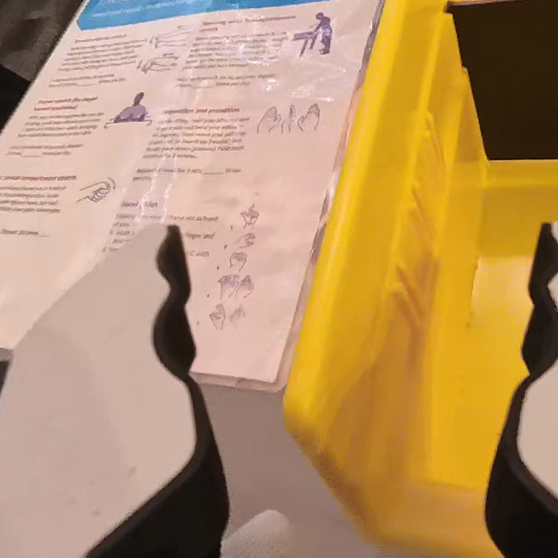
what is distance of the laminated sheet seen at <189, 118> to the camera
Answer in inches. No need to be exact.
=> 12 in.
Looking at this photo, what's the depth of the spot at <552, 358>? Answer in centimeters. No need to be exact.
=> 8 cm.
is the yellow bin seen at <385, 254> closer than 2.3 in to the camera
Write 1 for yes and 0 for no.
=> 0
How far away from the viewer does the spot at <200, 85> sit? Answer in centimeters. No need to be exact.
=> 32 cm.
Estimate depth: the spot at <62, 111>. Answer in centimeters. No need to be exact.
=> 36 cm.
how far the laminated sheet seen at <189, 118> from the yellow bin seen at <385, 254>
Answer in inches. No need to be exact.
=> 8 in.
